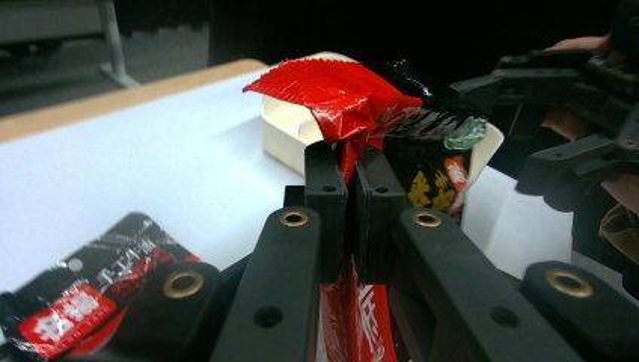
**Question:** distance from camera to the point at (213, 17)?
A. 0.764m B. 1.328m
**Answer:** B.

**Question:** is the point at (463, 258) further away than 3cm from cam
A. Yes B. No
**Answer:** A.

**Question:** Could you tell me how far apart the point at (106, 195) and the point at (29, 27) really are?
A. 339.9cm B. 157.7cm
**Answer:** B.

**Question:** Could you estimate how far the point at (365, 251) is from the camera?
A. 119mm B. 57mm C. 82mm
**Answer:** C.

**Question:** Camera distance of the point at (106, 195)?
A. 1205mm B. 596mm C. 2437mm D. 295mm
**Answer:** D.

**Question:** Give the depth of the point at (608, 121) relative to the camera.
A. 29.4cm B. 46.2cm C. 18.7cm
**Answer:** C.

